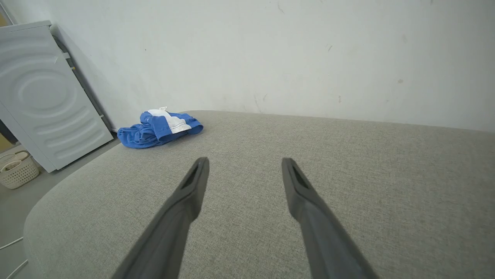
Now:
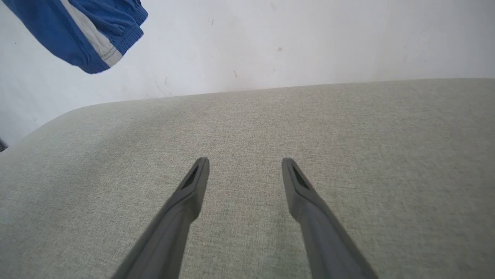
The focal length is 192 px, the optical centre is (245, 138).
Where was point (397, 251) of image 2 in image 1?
out of view
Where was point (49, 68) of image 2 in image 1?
[166, 72]
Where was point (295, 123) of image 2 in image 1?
[448, 179]
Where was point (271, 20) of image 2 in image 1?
[398, 50]
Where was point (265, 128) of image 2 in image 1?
[409, 176]
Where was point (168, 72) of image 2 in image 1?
[268, 89]
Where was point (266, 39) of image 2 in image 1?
[386, 69]
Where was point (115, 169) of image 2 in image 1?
[251, 185]
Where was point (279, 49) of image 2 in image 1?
[400, 80]
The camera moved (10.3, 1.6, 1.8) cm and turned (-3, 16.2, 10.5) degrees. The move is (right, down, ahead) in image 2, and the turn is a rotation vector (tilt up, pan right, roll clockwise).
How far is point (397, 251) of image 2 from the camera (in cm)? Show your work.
Same point in image 1: out of view, so can't triangulate
Estimated depth ≈ 12.0 cm
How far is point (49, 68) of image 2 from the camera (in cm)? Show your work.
Same point in image 1: (166, 72)
Lens distortion: too large to triangulate
Estimated depth ≈ 67.5 cm
